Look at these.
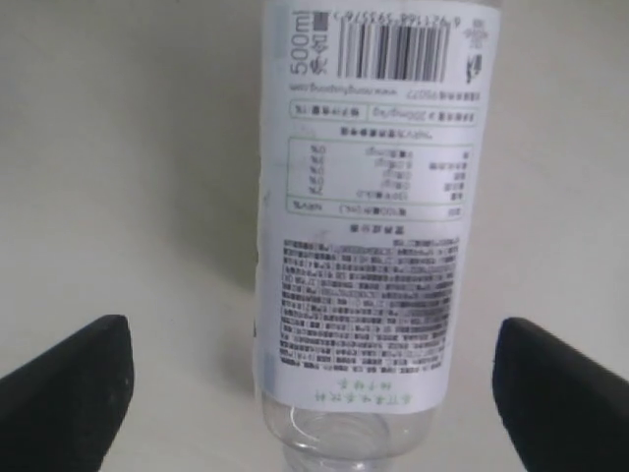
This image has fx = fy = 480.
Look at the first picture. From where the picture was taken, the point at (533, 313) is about 19.7 centimetres away.
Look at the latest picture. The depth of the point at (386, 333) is 12.9 centimetres.
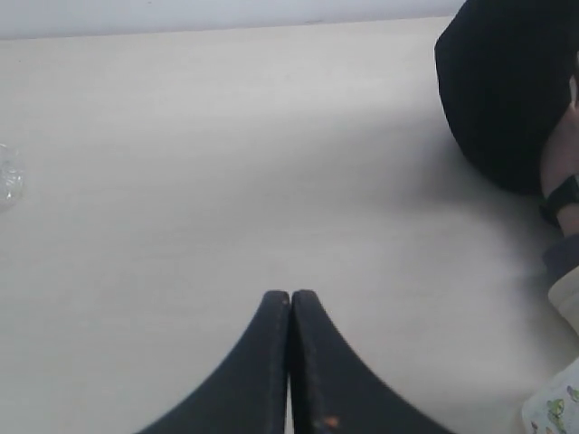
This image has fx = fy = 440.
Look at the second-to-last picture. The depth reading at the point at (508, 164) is 18.1 centimetres.
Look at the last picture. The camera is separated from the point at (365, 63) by 63.6 centimetres.
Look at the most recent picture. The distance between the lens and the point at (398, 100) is 57.8 centimetres.
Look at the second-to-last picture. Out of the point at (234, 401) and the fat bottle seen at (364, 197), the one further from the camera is the point at (234, 401).
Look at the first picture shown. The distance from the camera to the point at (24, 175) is 18.2 centimetres.
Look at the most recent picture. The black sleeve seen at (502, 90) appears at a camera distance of 38.5 centimetres.
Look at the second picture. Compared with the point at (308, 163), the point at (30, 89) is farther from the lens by 9.9 centimetres.
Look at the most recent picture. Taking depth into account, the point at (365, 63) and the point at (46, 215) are 45.0 centimetres apart.
